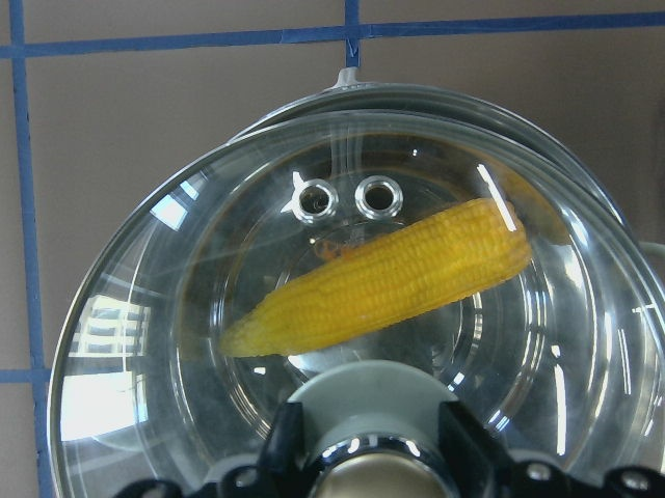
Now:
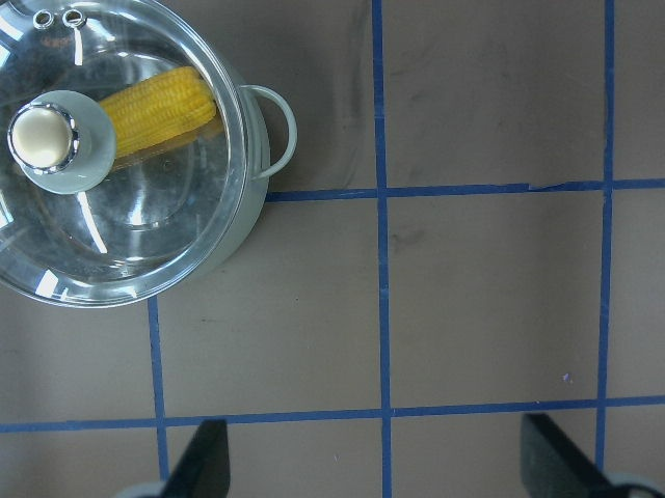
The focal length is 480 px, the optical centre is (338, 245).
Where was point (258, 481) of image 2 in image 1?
out of view
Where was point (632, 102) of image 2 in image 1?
out of view
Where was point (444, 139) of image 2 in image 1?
out of view
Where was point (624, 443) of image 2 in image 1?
out of view
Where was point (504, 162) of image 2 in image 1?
out of view
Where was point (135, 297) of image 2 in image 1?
out of view
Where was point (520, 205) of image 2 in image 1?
out of view
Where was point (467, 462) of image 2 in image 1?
out of view
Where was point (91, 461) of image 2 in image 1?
out of view
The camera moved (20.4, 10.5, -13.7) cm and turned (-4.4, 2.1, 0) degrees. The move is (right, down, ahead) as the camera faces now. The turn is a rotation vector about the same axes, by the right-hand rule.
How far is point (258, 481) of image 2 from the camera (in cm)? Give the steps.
In image 1: out of view, so can't triangulate
Depth ≈ 53.1 cm
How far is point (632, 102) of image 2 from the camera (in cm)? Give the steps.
In image 1: out of view, so can't triangulate
Depth ≈ 49.4 cm
